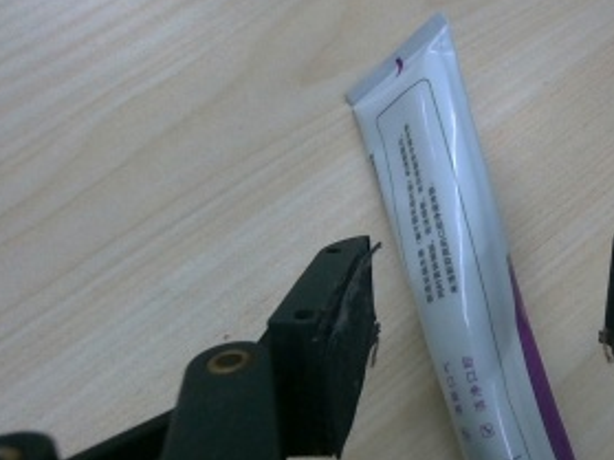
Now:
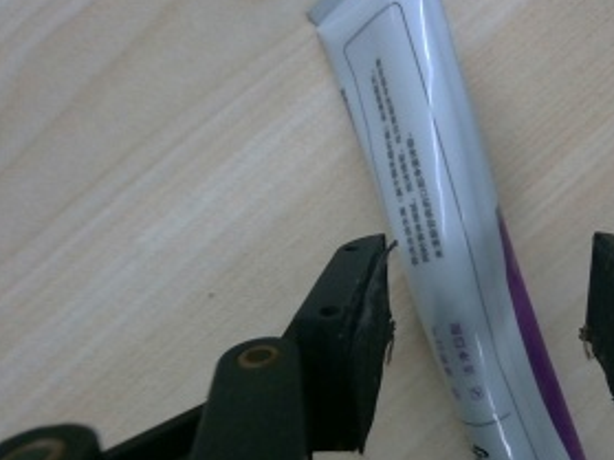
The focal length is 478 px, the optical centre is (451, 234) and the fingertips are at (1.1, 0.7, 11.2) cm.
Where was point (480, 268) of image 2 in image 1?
[491, 301]
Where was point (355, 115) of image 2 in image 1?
[381, 175]
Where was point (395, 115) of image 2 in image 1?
[418, 169]
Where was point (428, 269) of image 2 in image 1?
[442, 304]
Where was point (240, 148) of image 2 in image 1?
[274, 202]
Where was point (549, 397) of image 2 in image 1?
[556, 443]
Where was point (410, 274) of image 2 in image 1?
[424, 312]
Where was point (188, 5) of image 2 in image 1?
[246, 85]
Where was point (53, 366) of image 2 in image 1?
[54, 403]
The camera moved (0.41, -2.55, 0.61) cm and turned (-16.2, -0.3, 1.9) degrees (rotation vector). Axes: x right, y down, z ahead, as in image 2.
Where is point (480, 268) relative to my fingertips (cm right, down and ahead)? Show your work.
Same point in image 1: (491, 301)
Lens distortion: small
With the camera's turn undone = (491, 301) rotated by (16.2, 0.3, -1.9) degrees = (494, 164)
Disparity in y = 164 - 268 = -104 px
Pixels from centre = 164 - 234 = -70 px
Depth = (focal length * move down - pixels from centre * move ahead) / disparity = (478 * (-2.55) - (-70) * 0.61) / (-104) = (-1218.9 - (-42.7)) / (-104) = -1176.2 / (-104) = 11.3 cm
Right of the camera = (x - centre x) * depth / focal length = (480 - 451) * 11.3 / 478 = 0.7 cm
Down from the camera = (y - centre y) * depth / focal length = (268 - 234) * 11.3 / 478 = 0.8 cm
From the fingertips = (right, down, depth) - fingertips = (0.7, 0.8, 11.3) - (1.1, 0.7, 11.2) = (-0.4, 0.1, 0.1) cm
Between the fingers? yes
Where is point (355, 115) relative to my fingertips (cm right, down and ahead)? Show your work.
Same point in image 1: (381, 175)
Lens distortion: small
With the camera's turn undone = (381, 175) rotated by (16.2, 0.3, -1.9) degrees = (374, 32)
Disparity in y = 32 - 115 = -83 px
Pixels from centre = 32 - 234 = -202 px
Depth = (focal length * move down - pixels from centre * move ahead) / disparity = (478 * (-2.55) - (-202) * 0.61) / (-83) = (-1218.9 - (-123.22)) / (-83) = -1095.68 / (-83) = 13.2 cm
Right of the camera = (x - centre x) * depth / focal length = (355 - 451) * 13.2 / 478 = -2.7 cm
Down from the camera = (y - centre y) * depth / focal length = (115 - 234) * 13.2 / 478 = -3.3 cm
From the fingertips = (right, down, depth) - fingertips = (-2.7, -3.3, 13.2) - (1.1, 0.7, 11.2) = (-3.8, -4.0, 2.0) cm
Between the fingers? no
